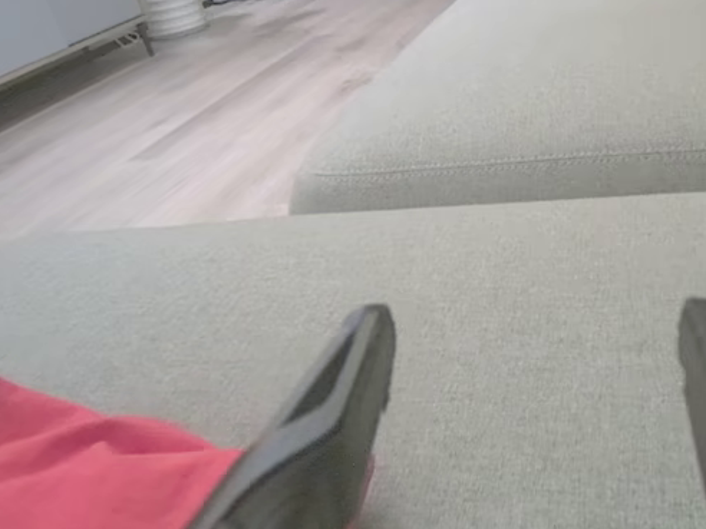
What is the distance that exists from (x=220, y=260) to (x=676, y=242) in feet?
0.983

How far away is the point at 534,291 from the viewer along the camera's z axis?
360mm

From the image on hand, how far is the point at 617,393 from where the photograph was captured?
0.909 feet

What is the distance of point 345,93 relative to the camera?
2192mm

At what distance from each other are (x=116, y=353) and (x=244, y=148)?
1.564 metres

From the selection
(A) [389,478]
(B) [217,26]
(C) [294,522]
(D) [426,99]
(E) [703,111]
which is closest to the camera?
(C) [294,522]

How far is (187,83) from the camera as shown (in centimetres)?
270.9

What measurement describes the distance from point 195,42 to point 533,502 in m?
3.399

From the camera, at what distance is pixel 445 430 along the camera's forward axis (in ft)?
0.955

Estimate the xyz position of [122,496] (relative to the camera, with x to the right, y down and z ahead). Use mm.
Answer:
(-72, 75, 249)

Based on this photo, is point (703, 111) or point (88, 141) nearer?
point (703, 111)

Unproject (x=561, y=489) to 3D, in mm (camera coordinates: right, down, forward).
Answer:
(75, 83, 248)

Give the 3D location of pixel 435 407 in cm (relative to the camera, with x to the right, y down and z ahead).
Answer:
(3.5, 6.2, 30.5)

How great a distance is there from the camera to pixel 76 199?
188.1 centimetres

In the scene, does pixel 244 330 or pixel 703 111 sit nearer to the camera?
pixel 244 330

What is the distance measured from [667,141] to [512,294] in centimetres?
31.7

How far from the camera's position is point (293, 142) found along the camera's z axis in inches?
74.21

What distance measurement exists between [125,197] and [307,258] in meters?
1.436

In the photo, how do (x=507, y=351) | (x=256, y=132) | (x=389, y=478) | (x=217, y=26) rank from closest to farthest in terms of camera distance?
(x=389, y=478) → (x=507, y=351) → (x=256, y=132) → (x=217, y=26)

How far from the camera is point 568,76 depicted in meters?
0.696

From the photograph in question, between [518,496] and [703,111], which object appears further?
[703,111]

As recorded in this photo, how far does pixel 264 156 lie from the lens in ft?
6.081

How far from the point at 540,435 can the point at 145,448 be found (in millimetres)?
146
